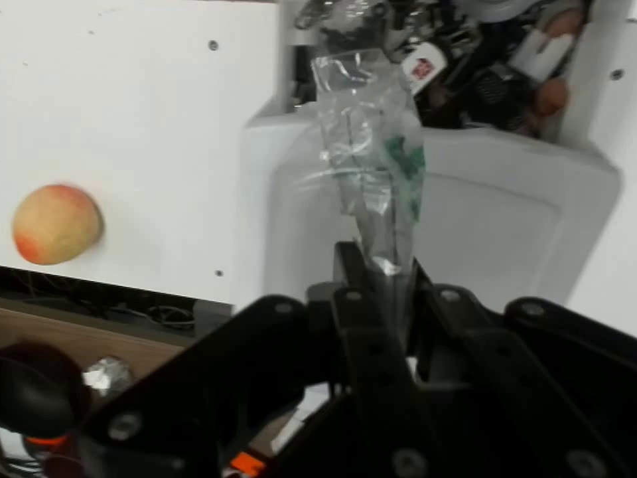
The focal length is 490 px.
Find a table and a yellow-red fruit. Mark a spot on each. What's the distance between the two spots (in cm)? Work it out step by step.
Table: pixel (143, 112), depth ≈ 43.0 cm
Yellow-red fruit: pixel (57, 224), depth ≈ 44.2 cm
Difference across the image ≈ 12.8 cm
Depth difference = 44.2 - 43.0 = 1.2 cm
Straight-line distance = sqrt(difference across the image^2 + depth difference^2) = sqrt(12.8^2 + 1.2^2) = 12.9 cm
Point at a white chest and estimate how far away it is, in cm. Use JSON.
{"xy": [495, 230], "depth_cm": 23.6}
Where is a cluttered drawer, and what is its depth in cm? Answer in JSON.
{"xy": [585, 87], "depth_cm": 34.8}
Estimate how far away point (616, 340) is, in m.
0.108
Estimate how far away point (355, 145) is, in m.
0.153
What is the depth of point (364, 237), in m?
0.151
